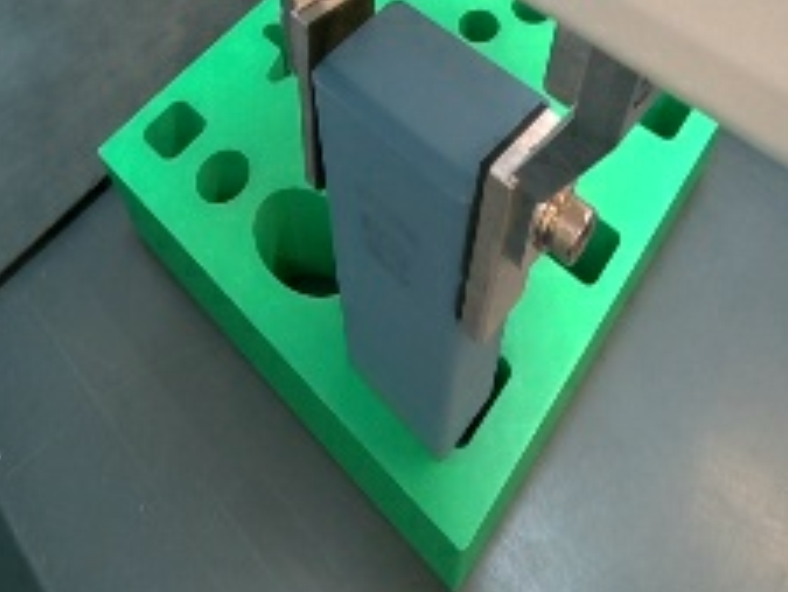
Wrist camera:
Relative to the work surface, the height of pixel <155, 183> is 2.0 inches.
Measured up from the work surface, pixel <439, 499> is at 2.0 inches.
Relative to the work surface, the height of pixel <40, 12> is 2.4 inches.
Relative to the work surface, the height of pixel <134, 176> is 2.0 inches.
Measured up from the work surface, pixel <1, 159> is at 1.3 inches.
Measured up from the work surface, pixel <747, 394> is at 0.0 inches.
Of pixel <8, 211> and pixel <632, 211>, pixel <632, 211> is higher.
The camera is 9.3 inches above the work surface.
